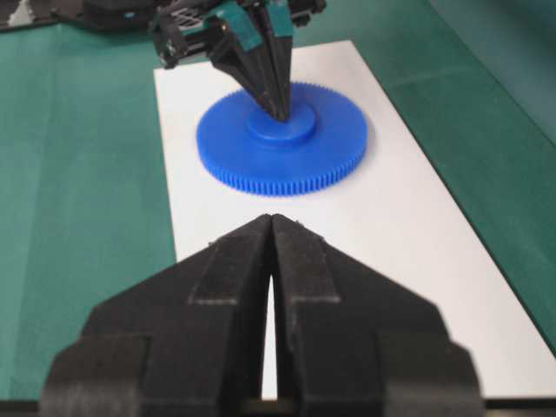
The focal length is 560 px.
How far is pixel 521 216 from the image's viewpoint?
44.1 centimetres

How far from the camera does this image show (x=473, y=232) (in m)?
0.428

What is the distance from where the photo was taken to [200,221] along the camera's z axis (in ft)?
1.476

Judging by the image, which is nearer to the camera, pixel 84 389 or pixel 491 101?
pixel 84 389

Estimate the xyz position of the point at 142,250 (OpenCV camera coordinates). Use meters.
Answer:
(-0.102, 0.026, 0.436)

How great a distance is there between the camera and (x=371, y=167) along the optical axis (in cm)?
48.6

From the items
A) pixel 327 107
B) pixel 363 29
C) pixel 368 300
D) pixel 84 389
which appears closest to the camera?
pixel 84 389

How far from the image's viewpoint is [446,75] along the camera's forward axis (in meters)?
0.587

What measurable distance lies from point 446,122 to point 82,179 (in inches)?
13.27

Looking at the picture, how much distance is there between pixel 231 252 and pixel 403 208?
358mm

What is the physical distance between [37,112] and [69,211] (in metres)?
0.164

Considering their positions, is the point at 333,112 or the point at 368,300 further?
the point at 333,112

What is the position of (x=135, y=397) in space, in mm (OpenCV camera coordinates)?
(-15, 20, 63)

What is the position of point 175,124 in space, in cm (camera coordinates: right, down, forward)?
(-9.6, -8.9, 54.4)

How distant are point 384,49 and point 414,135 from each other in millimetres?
154

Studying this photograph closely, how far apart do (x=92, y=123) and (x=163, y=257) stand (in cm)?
20.2

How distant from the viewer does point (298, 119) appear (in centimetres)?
49.0

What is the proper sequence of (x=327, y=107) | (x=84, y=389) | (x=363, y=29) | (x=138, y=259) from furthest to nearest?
(x=363, y=29) → (x=327, y=107) → (x=138, y=259) → (x=84, y=389)

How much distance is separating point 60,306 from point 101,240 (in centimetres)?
6.5

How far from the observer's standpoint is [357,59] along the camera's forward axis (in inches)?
24.05

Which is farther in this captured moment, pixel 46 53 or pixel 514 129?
pixel 46 53

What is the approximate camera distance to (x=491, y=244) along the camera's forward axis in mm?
423

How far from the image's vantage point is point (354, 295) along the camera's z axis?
0.288 ft
